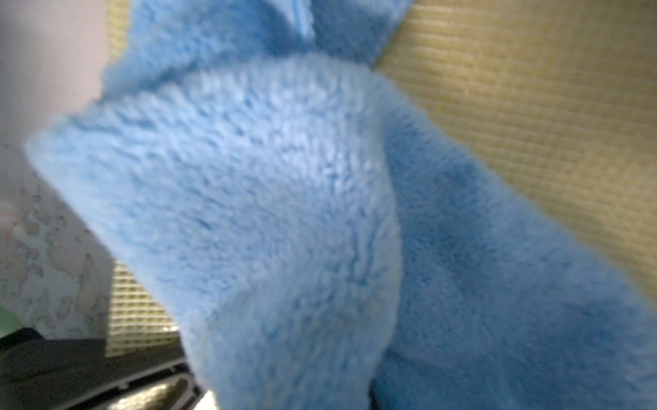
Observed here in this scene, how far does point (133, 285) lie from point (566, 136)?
0.456ft

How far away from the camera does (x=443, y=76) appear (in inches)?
2.49

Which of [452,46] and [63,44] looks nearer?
[452,46]

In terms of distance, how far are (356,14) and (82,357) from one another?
0.431 feet

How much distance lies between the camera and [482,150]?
68 mm

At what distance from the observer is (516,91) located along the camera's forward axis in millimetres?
62

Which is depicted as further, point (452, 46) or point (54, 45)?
point (54, 45)

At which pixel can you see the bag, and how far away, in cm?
(533,88), 6.1 cm

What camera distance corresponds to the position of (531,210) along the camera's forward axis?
0.07 m

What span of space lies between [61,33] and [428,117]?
5.03 inches

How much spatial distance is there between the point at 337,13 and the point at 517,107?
2.12 inches

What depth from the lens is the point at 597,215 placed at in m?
0.07

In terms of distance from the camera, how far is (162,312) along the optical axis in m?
0.08

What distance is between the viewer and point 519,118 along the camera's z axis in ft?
0.21

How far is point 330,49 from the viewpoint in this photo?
0.208ft

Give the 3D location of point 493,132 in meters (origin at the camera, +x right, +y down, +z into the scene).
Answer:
(0.047, -0.020, 0.066)

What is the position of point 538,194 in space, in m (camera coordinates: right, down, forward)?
(0.062, -0.004, 0.068)
